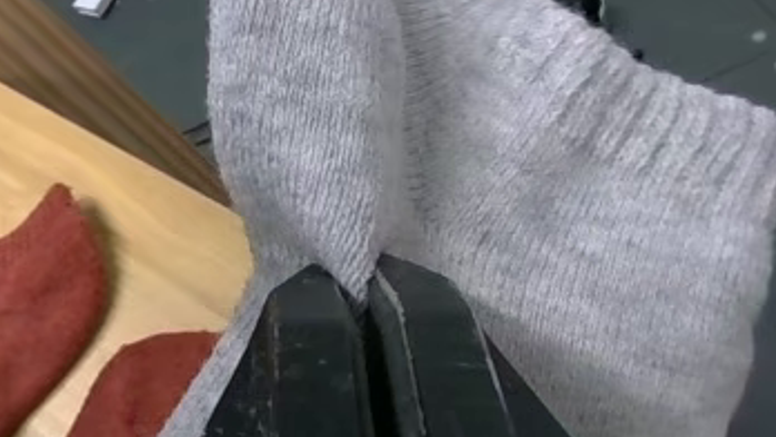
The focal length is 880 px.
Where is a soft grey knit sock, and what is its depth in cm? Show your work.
Position in the image: (413, 108)
Edges: (249, 236), (760, 307)
Apparent size = √((760 − 249)² + (307 − 236)²) = 516 px
Actual size ≈ 6.3 cm
Depth = focal length × actual size ÷ apparent size = 880 × 6.3 ÷ 516 = 10.7 cm
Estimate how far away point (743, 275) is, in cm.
10.6
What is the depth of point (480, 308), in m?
0.11
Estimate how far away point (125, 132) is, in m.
0.47
